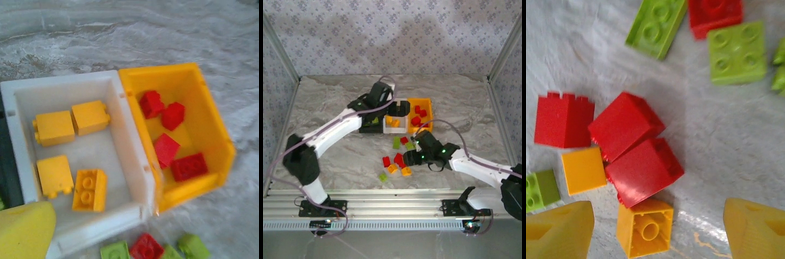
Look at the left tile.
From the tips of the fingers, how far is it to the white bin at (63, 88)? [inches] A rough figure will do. I'd put it at 8 inches.
